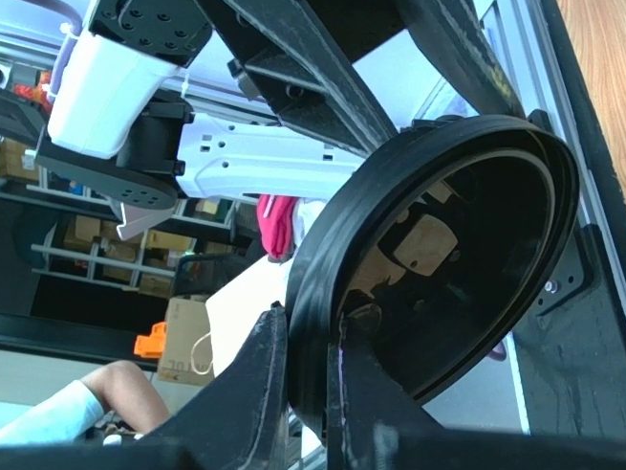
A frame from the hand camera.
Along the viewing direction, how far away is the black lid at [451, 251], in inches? Approximately 6.6 in
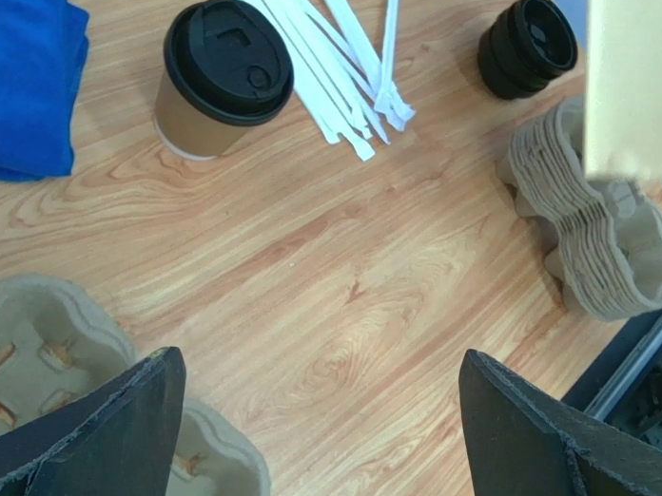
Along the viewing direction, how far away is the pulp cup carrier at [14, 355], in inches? Approximately 14.8 in
